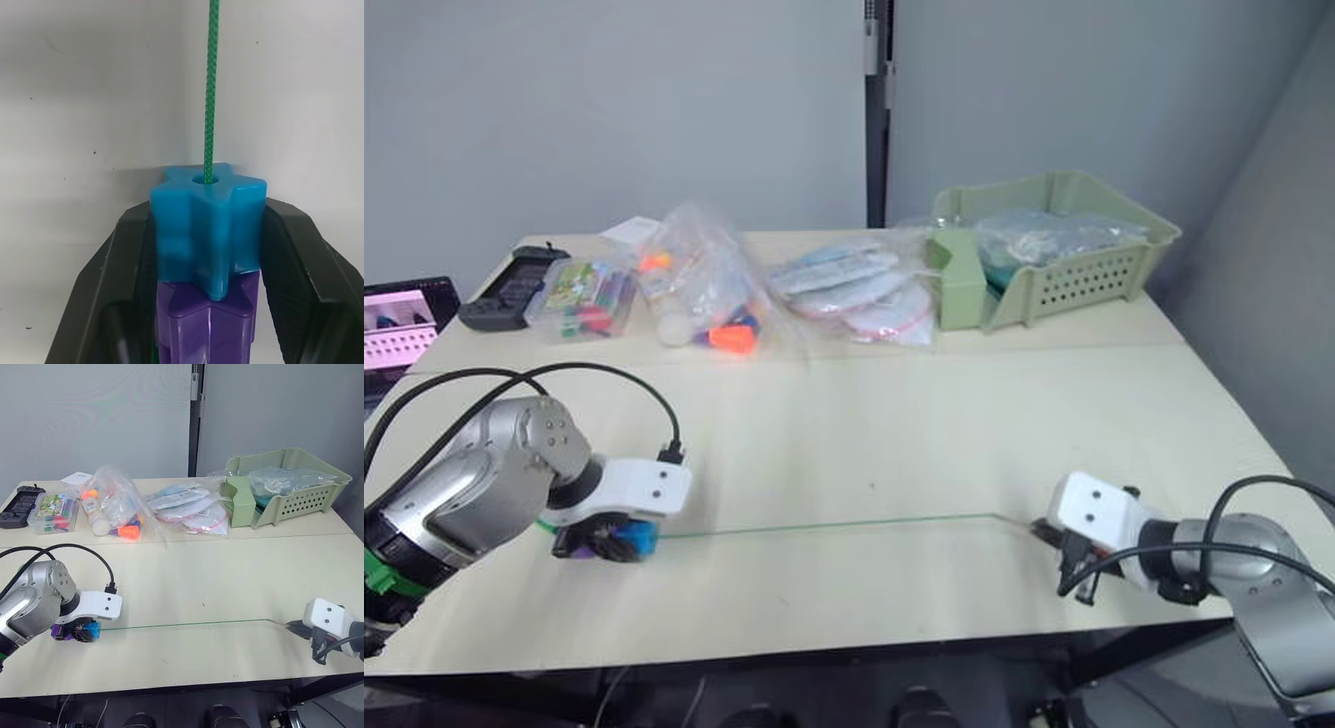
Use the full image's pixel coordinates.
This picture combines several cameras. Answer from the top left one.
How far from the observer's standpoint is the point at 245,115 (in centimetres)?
9.6

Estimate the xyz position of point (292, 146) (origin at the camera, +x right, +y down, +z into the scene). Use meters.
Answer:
(0.038, -0.012, 0.101)

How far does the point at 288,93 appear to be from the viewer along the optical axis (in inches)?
3.72

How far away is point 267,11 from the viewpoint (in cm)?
8.5

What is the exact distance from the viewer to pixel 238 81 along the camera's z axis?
0.09m

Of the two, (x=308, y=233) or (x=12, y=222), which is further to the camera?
(x=12, y=222)

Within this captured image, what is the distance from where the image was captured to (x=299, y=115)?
97 millimetres

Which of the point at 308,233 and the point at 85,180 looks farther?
the point at 85,180

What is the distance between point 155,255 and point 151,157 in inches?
1.34

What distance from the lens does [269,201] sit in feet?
0.29

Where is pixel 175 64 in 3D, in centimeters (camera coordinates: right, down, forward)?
(-0.2, -3.6, 9.0)

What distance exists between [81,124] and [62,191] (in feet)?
0.08

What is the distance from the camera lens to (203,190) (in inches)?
3.20

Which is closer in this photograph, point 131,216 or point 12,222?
point 131,216

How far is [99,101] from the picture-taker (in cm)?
9.4

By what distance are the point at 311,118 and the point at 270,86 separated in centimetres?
1.8

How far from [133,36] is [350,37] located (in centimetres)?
6.6
